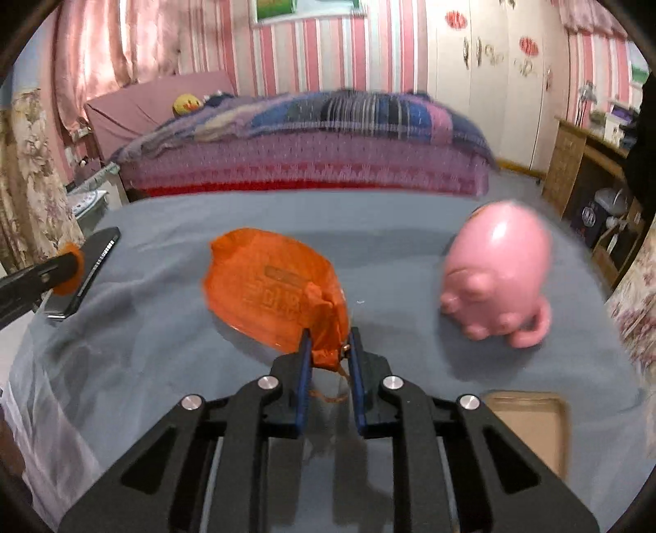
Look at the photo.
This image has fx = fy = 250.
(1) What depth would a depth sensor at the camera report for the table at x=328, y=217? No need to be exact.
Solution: About 0.23m from the camera.
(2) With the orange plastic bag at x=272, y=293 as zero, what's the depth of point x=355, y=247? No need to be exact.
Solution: Point x=355, y=247 sits 0.06m further back.
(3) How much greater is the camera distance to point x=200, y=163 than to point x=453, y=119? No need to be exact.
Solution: Something like 0.25m.
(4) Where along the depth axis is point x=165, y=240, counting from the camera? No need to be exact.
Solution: It's 0.23m away.
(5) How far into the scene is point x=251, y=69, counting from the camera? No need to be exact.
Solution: Depth: 2.21m.
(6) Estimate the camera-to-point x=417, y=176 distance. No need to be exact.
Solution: The camera is 0.92m from point x=417, y=176.
